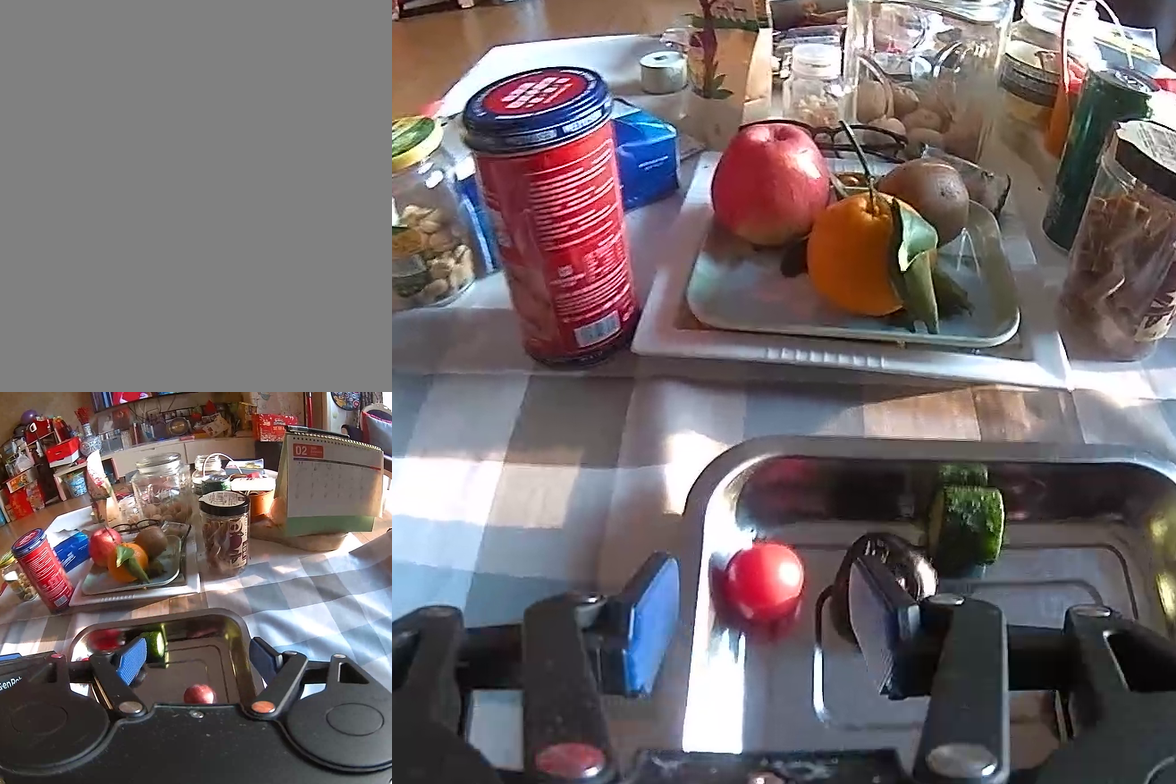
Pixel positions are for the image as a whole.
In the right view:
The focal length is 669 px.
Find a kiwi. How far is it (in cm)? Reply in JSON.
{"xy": [928, 187], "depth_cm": 37.1}
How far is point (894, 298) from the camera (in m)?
0.339
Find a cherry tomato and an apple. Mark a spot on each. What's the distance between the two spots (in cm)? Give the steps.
Cherry tomato: pixel (764, 580), depth: about 26.3 cm
Apple: pixel (771, 182), depth: about 36.6 cm
Gap across the image: about 19.7 cm
Depth gap = 36.6 - 26.3 = 10.3 cm
Straight-line distance = sqrt(gap across the image^2 + depth gap^2) = sqrt(19.7^2 + 10.3^2) = 22.2 cm
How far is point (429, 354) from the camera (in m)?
0.379
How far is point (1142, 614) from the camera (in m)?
0.273
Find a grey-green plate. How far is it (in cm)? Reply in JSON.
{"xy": [985, 330], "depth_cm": 35.3}
